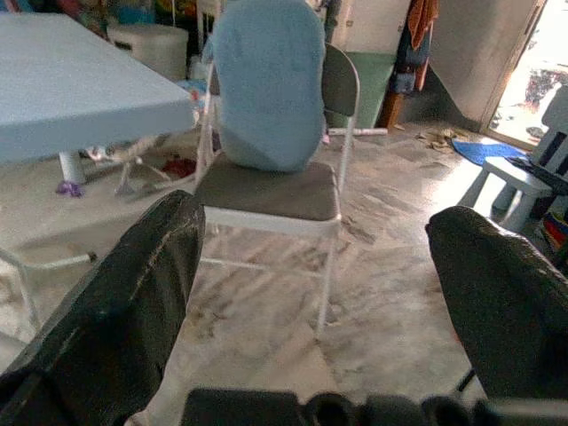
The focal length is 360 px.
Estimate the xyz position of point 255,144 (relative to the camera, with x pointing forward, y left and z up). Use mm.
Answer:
(984, 75, 178)

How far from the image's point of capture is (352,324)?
112.4 cm

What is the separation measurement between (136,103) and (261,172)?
0.556 m

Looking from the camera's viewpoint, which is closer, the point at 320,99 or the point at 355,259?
the point at 320,99

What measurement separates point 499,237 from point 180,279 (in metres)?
0.072

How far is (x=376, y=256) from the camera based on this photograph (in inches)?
55.10

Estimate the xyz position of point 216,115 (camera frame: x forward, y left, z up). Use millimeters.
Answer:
(1017, 186, 264)

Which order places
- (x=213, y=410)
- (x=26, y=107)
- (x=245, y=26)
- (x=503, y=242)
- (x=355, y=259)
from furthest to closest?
1. (x=355, y=259)
2. (x=245, y=26)
3. (x=26, y=107)
4. (x=503, y=242)
5. (x=213, y=410)

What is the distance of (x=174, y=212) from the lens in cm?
8.7

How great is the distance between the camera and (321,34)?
0.935 metres

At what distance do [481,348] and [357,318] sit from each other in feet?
3.705

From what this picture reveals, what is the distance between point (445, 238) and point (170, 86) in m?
0.525

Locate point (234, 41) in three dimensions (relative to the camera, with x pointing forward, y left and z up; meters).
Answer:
(0.906, 0.120, 0.422)

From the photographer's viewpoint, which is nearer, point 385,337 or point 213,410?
point 213,410

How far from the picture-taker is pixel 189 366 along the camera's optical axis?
0.943m

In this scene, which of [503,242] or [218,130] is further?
[218,130]

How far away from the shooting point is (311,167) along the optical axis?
1.065 m

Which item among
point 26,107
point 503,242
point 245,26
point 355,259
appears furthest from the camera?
point 355,259

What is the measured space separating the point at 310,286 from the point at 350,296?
0.137 m

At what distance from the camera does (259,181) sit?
0.970 metres

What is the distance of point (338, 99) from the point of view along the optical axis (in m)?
1.000

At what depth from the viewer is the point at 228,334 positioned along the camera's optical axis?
1037 mm

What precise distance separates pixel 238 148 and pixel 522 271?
38.05 inches
